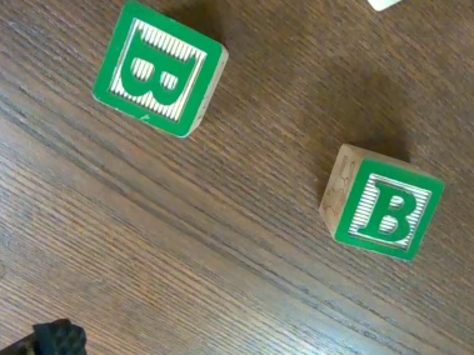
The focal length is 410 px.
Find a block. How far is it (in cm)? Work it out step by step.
Location: (165, 60)
Endpoints: (109, 48), (211, 94)
Apparent size = √((211 − 109)² + (94 − 48)²) = 112 px
Real size ≈ 3.1 cm
Distance = focal length × real size ÷ apparent size = 410 × 3.1 ÷ 112 = 11.3 cm
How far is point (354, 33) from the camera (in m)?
0.148
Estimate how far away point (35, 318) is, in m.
0.169
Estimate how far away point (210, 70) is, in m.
0.119
